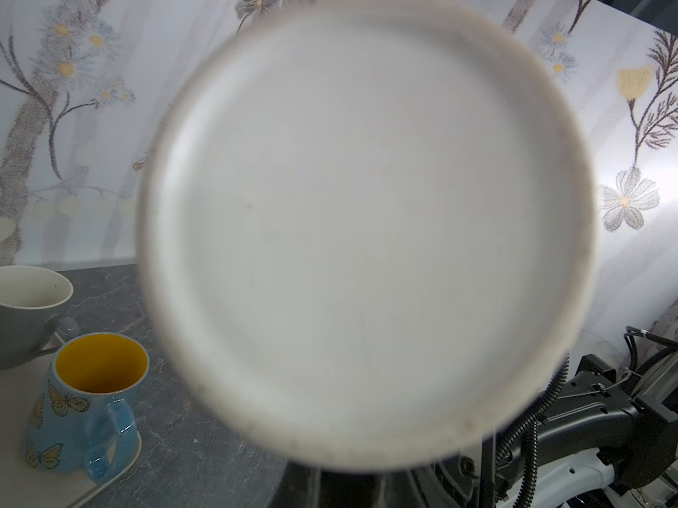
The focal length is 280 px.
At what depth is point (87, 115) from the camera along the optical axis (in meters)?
0.49

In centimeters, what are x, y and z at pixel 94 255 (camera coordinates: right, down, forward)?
(-52.7, 0.2, 63.3)

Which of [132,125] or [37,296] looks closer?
[37,296]

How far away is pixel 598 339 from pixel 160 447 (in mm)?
802

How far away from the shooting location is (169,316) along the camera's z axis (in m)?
0.08

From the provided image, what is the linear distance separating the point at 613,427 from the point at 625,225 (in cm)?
44.7

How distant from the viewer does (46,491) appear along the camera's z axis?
30.8 centimetres

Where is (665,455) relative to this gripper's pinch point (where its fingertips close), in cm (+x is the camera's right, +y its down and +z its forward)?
(33.8, 14.7, 19.0)

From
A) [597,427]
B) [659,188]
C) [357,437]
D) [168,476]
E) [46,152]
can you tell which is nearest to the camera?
[357,437]

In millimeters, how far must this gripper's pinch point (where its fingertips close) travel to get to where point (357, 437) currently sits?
27

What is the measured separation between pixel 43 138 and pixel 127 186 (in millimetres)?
157

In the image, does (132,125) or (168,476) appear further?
(132,125)

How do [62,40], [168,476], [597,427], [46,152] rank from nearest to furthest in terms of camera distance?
[597,427]
[168,476]
[62,40]
[46,152]

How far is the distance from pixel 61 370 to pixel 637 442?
60.9 centimetres

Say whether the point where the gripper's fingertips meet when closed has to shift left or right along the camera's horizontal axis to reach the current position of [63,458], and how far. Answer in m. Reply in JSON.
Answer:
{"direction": "left", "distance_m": 0.291}

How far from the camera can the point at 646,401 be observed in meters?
0.29

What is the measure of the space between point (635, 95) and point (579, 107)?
9.2 cm

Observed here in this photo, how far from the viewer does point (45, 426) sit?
0.30 m

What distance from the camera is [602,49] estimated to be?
1.746ft

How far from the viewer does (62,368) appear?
310mm

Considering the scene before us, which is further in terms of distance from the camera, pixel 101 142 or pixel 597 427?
pixel 101 142

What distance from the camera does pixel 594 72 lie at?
54.0 cm

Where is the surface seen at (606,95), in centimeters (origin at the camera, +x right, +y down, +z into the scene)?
(52.7, -29.2, 53.7)

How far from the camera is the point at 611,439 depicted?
0.934 ft

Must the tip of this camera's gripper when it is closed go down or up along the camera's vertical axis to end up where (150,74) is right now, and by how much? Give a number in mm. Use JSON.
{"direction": "up", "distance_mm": 361}

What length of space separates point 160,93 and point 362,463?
0.70m

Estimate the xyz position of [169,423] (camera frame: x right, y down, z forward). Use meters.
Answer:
(-0.248, 0.232, 0.427)
